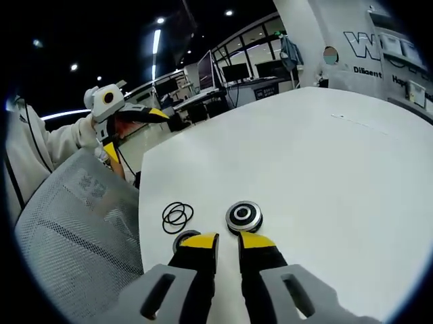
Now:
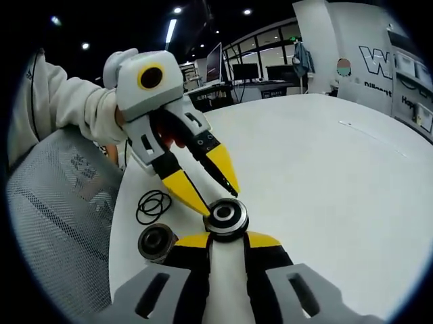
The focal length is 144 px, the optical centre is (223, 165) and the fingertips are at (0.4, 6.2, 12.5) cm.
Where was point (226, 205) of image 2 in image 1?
[244, 207]
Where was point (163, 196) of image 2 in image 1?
[184, 207]
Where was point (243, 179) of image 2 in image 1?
[252, 183]
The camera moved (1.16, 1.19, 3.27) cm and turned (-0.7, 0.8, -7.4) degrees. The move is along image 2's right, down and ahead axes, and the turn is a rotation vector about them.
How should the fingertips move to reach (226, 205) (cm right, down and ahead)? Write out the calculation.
Match in image 1: (244, 207)
Lens distortion: small
Without the rotation = (244, 207) rotated by (0.7, -0.8, 7.4) degrees = (236, 207)
Parallax in x = 236 − 226 = 10 px
Pixels from centre = 236 − 223 = 13 px
Depth = (focal length × move right − pixels from centre × move ahead) ÷ parallax = (144 × 1.16 − 13 × 3.27) ÷ 10 = (167.04 − 42.51) ÷ 10 = 124.53 ÷ 10 = 12.5 cm
Right of the camera ≈ 0.3 cm
Down from the camera ≈ 3.6 cm
Offset = (right, down, depth) − fingertips = (0.3, 3.6, 12.5) − (0.4, 6.2, 12.5) = (-0.1, -2.6, 0.0) cm
If I closed now, would that point be between the fingertips? no
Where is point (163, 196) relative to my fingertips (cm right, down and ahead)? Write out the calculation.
Match in image 1: (184, 207)
Lens distortion: too large to triangulate
Depth by eye ≈ 18.9 cm
Right of the camera ≈ -8.5 cm
Down from the camera ≈ 4.5 cm
Offset = (right, down, depth) − fingertips = (-8.5, 4.5, 18.9) − (0.4, 6.2, 12.5) = (-8.9, -1.7, 6.4) cm
If I closed now, would that point be between the fingertips? no
